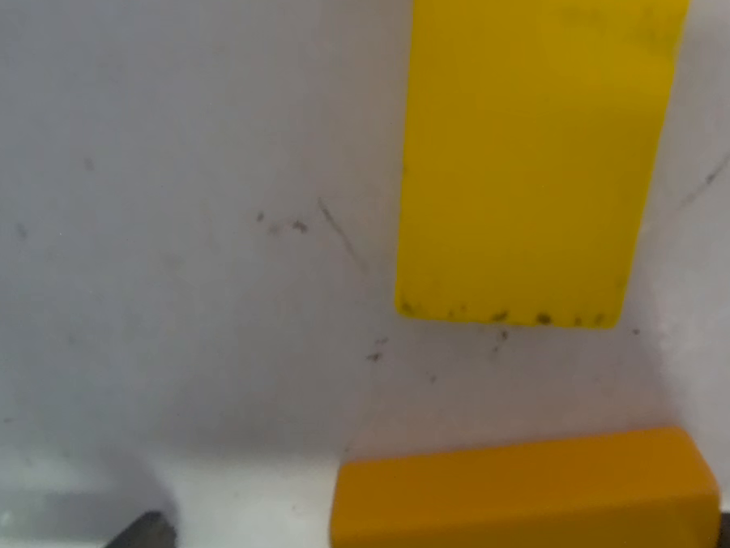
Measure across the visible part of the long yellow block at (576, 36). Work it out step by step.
Real size ≈ 2.9 cm
Edges: (413, 25), (677, 43)
Size in pixels = √((677 − 413)² + (43 − 25)²) = 265 px
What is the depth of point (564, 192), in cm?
6.5
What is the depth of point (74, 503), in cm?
9.6
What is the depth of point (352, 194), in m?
0.08
